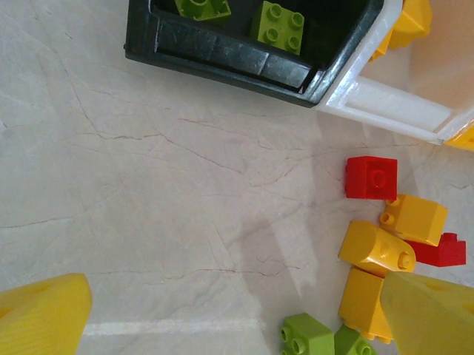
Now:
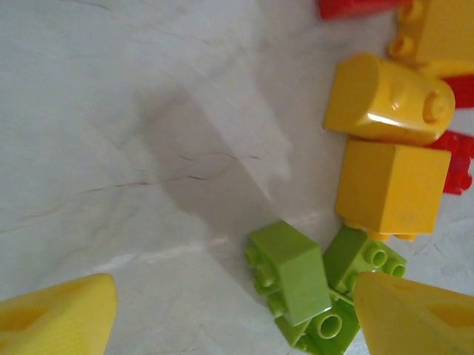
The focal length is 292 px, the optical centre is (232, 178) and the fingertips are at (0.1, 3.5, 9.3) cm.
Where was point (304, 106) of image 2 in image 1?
[329, 242]
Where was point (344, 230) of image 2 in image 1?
[343, 328]
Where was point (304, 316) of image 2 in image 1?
out of view
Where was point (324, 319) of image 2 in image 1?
out of view
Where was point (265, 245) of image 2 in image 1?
[297, 326]
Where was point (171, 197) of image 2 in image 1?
[245, 283]
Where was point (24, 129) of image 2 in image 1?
[182, 226]
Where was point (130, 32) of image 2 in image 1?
[249, 186]
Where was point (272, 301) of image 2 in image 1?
out of view
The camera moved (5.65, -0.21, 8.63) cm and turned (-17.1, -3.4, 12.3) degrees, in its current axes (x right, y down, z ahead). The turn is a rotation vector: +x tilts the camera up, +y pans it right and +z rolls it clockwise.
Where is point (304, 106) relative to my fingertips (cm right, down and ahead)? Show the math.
In image 1: (329, 242)
Lens distortion: small
Without the rotation = (329, 242) rotated by (17.1, 3.4, -12.3) degrees = (350, 131)
Disparity in x = 350 - 304 = 46 px
Pixels from centre = 350 - 232 = 118 px
Depth = (focal length · move right - pixels from centre · move ahead) / disparity = (292 · 5.65 - 118 · 8.63) / 46 = (1649.8 - 1018.34) / 46 = 631.46 / 46 = 13.7 cm
Right of the camera = (x - centre x) · depth / focal length = (304 - 232) · 13.7 / 292 = 3.4 cm
Down from the camera = (y - centre y) · depth / focal length = (106 - 178) · 13.7 / 292 = -3.4 cm
Offset = (right, down, depth) - fingertips = (3.4, -3.4, 13.7) - (0.1, 3.5, 9.3) = (3.3, -6.9, 4.4) cm
Would closing now pinch that exact spot? no
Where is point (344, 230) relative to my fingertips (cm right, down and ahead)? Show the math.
In image 1: (343, 328)
Lens distortion: small, but the parallax is too slight for a reliable depth
Depth by eye ≈ 15.1 cm
Right of the camera = (x - centre x) · depth / focal length = (344 - 232) · 15.1 / 292 = 5.8 cm
Down from the camera = (y - centre y) · depth / focal length = (230 - 178) · 15.1 / 292 = 2.7 cm
Offset = (right, down, depth) - fingertips = (5.8, 2.7, 15.1) - (0.1, 3.5, 9.3) = (5.7, -0.8, 5.8) cm
Would closing now pinch that exact spot? no
